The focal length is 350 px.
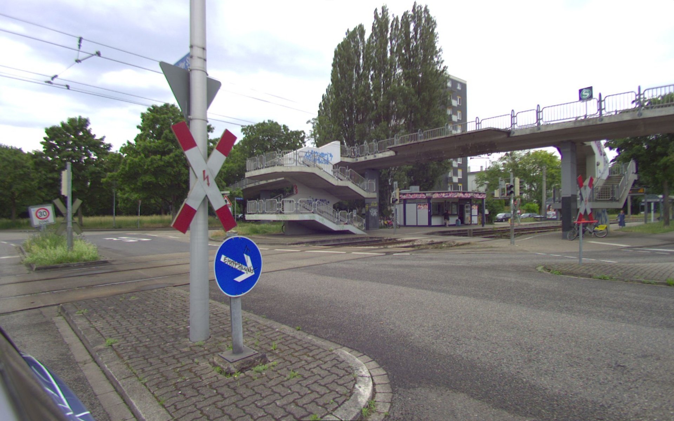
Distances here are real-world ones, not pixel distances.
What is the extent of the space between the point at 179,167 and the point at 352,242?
32.5 meters

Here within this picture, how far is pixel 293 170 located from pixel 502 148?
13303 millimetres

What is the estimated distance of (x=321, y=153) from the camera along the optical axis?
2230 centimetres

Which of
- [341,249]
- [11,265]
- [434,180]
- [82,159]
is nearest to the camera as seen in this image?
[11,265]

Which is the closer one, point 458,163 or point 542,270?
point 542,270

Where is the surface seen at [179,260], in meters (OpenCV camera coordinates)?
(-4.40, 1.44, 10.16)

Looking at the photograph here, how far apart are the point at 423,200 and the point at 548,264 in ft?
78.8

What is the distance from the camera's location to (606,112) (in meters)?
16.3

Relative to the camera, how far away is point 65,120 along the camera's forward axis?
37.2m

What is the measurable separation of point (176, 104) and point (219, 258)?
7.58 metres

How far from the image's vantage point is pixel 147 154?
36050 mm

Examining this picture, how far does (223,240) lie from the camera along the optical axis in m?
17.1

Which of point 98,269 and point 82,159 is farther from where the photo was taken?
point 82,159

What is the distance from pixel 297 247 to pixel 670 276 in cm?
1094

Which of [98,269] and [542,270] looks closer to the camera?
[542,270]

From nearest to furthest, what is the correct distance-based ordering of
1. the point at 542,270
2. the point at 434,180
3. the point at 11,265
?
the point at 542,270, the point at 11,265, the point at 434,180

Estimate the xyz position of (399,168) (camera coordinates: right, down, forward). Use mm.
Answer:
(10682, -6219, 55378)

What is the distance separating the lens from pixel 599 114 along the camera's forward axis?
16.4 meters

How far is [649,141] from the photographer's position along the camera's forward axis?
85.1 ft

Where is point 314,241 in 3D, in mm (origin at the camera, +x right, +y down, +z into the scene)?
(-850, 1540, 17305)

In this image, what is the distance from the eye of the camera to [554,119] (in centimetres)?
1783

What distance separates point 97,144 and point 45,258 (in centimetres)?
3409

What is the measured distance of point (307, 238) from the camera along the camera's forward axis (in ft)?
61.3
